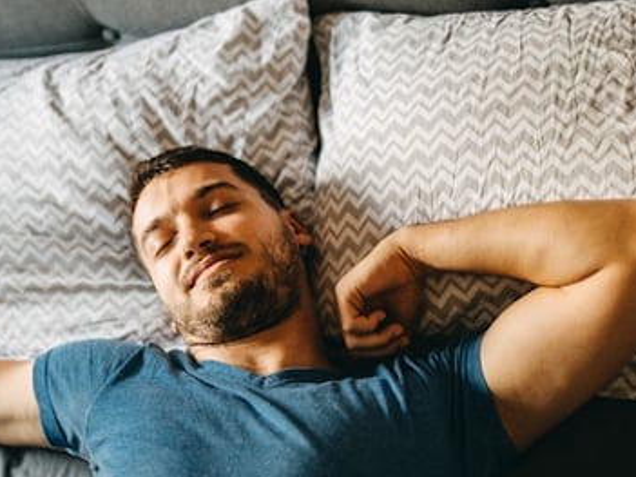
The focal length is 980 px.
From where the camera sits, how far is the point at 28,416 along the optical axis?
4.29 feet

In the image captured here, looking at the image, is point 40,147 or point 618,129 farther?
point 40,147

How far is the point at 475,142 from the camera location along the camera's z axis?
1266 mm

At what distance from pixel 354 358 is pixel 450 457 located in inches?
8.3

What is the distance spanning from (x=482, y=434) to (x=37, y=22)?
984 mm

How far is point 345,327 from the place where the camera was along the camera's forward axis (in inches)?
49.9

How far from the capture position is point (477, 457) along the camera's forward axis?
1153mm

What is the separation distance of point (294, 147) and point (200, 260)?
26 centimetres

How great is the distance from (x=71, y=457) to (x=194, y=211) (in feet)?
1.25

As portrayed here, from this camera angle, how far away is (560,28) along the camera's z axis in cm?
129

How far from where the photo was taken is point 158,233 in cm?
132

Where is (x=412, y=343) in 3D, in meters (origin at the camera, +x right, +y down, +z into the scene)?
(0.12, 0.14, 1.30)

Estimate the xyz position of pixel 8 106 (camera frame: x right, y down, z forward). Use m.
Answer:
(-0.49, -0.21, 1.51)

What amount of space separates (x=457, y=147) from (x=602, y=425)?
15.3 inches

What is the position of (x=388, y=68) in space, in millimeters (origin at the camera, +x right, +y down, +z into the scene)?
(96, -233, 1349)

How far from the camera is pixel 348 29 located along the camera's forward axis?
143 cm

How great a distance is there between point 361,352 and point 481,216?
24 centimetres

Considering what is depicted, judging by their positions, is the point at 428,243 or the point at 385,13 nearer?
the point at 428,243

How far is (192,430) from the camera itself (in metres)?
1.19

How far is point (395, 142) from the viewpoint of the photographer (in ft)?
4.29

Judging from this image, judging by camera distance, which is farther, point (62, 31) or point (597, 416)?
point (62, 31)
